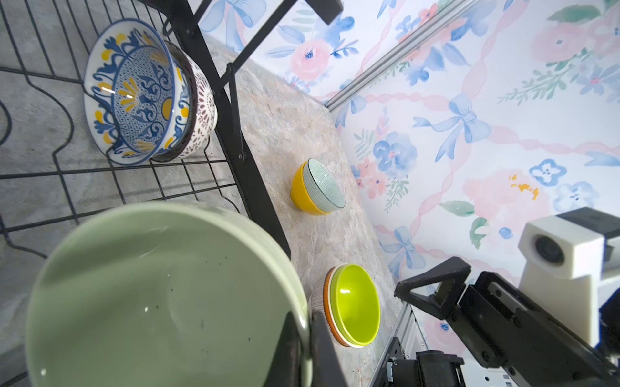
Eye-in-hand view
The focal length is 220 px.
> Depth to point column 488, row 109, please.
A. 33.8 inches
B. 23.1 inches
B
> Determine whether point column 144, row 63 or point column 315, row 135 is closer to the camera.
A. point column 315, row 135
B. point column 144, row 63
B
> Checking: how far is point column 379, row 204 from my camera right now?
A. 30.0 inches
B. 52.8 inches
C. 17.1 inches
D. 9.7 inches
A
